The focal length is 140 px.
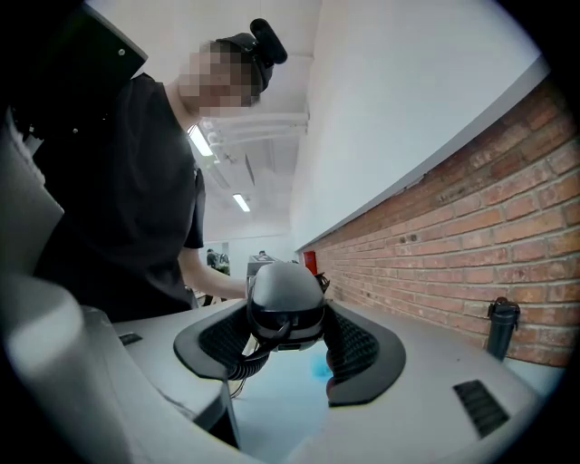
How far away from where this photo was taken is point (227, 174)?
247.9cm

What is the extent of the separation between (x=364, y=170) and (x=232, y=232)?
16.506ft

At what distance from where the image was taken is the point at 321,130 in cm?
112.6

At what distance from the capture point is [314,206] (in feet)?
5.58

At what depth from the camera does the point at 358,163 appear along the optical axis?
2.206 feet

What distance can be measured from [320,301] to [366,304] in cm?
109.4

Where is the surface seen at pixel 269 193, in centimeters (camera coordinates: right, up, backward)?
(-59.4, 115.1, -385.9)

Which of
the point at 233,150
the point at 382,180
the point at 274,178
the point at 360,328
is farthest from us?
the point at 274,178

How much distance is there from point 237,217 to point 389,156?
5.15 m

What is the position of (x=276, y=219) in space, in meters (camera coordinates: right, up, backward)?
(-0.486, 0.495, -4.961)

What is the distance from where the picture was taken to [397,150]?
1.307 feet

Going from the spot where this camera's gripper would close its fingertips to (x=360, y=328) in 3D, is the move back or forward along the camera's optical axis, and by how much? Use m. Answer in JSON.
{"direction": "back", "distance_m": 0.046}

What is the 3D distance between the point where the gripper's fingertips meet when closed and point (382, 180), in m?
0.65

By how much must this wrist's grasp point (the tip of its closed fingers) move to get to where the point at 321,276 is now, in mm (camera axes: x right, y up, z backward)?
(313, -377, -1205)

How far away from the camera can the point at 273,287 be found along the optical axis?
0.10m

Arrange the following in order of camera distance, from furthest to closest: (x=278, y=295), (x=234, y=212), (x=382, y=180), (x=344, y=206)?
(x=234, y=212) > (x=344, y=206) > (x=382, y=180) > (x=278, y=295)

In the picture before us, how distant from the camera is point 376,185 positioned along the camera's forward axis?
1.851ft

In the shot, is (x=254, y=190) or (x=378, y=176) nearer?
(x=378, y=176)

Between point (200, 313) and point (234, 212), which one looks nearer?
point (200, 313)

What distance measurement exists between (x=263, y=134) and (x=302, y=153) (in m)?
0.71

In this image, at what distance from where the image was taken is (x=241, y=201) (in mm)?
3915

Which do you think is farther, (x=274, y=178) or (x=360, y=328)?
(x=274, y=178)

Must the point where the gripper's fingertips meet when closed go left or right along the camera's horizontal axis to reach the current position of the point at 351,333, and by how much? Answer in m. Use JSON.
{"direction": "right", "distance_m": 0.043}

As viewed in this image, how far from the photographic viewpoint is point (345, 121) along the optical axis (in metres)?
0.69

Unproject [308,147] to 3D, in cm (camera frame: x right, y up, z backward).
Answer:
(24.1, 113.4, -163.3)

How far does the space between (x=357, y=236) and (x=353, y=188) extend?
0.41 meters

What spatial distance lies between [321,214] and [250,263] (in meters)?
1.26
